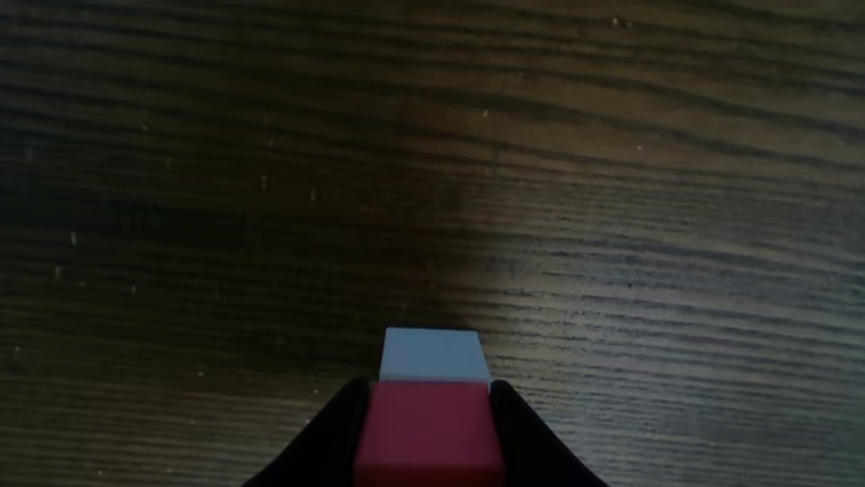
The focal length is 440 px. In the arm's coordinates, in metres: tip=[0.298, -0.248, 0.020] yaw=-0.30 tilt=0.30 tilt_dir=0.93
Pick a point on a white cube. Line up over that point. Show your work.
White cube: at (433, 355)
Going straight down, the gripper lands at: (423, 406)
Gap right in the image ≈ 0.003 m
Gap up in the image ≈ 0.006 m
Image right, in the arm's axes = (cos(yaw), sin(yaw)) = (cos(-0.30), sin(-0.30)) = (0.955, -0.296)
Image up, in the arm's axes = (-sin(yaw), cos(yaw)) = (0.296, 0.955)
Move = gap right × image right + gap up × image up = 0.003 × (0.955, -0.296) + 0.006 × (0.296, 0.955) = (0.005, 0.005) m
New position = tip + move = (0.298, -0.248) + (0.005, 0.005) = (0.303, -0.243) m
Length of the move = √(0.005² + 0.005²) = 0.007 m
Lined up already (within 0.02 m)? 0.007 < 0.02, so yes
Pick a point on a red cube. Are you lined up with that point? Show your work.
Red cube: at (431, 436)
Going straight down, the gripper lands at: (423, 406)
Gap right in the image ≈ 0.001 m
Gap up in the image ≈ 0.006 m, after correcting for the viewing angle (in raw pixels, the point is below the landing spot)
Image right, in the arm's axes = (cos(yaw), sin(yaw)) = (cos(-0.30), sin(-0.30)) = (0.955, -0.296)
Image up, in the arm's axes = (-sin(yaw), cos(yaw)) = (0.296, 0.955)
Move = gap right × image right + gap up × image up = 0.001 × (0.955, -0.296) + 0.006 × (0.296, 0.955) = (0.003, 0.005) m
New position = tip + move = (0.298, -0.248) + (0.003, 0.005) = (0.301, -0.243) m
Length of the move = √(0.003² + 0.005²) = 0.006 m
Lined up (within 0.02 m)? 0.006 < 0.02, so yes
